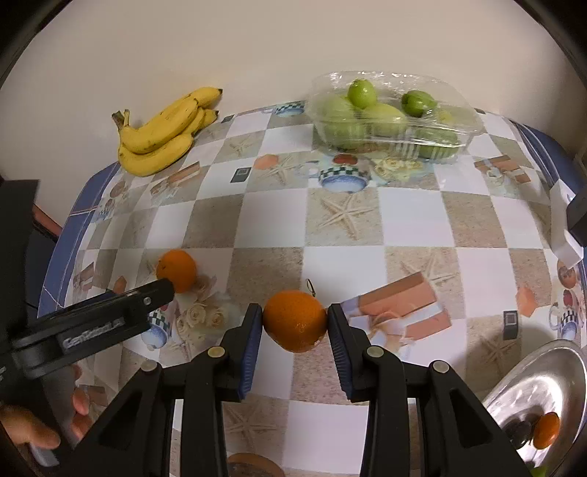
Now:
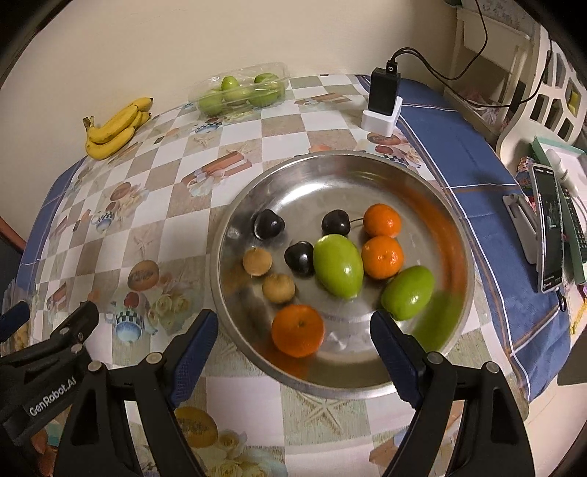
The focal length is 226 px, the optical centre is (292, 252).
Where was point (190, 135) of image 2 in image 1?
[311, 188]
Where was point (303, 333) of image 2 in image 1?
out of view
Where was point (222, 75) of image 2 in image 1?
[348, 74]
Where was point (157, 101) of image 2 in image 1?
[227, 94]
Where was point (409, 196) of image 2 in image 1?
out of view
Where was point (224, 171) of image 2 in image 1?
[405, 324]
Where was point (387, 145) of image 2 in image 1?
[569, 289]
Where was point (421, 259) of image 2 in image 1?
out of view
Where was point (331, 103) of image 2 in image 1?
[515, 182]
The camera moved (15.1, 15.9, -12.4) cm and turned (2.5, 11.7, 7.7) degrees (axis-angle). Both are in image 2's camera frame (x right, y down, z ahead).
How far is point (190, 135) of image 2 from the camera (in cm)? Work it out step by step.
Match in image 1: (311, 188)
Lens distortion: too large to triangulate
Depth by eye ≈ 34.0 cm
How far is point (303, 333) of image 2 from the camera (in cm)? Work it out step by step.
Match in image 1: out of view, so can't triangulate
Depth by eye ≈ 15.1 cm
